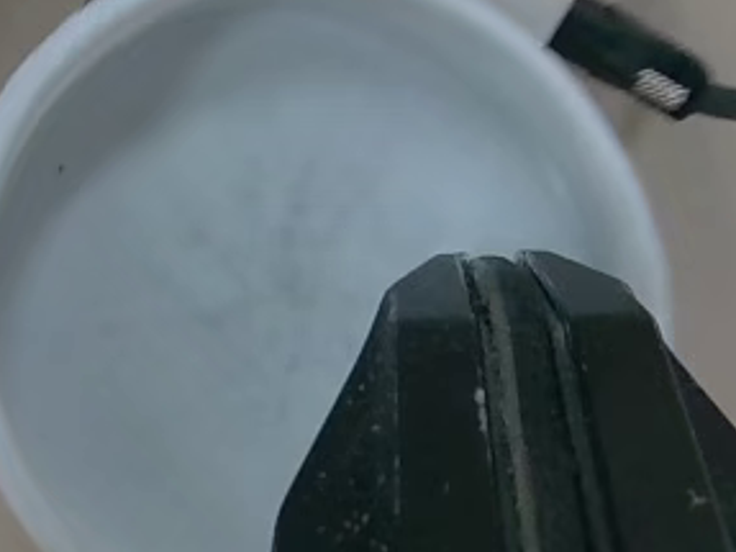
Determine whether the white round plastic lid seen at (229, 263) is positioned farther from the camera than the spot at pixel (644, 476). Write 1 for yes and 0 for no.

1

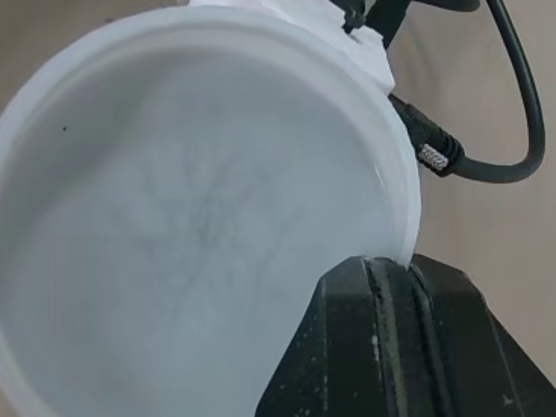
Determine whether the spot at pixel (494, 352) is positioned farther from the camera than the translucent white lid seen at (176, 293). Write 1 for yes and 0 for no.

0

